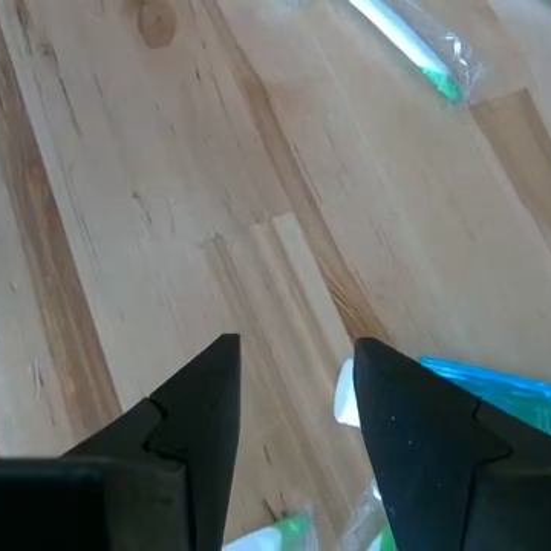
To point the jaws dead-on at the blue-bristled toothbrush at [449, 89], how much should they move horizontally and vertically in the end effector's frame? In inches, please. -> Right: 3.0 in, then up: 2.4 in
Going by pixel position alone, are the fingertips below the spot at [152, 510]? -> No
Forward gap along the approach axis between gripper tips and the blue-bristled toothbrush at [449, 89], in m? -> 0.140 m
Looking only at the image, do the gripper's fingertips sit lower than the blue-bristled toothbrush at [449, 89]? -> Yes
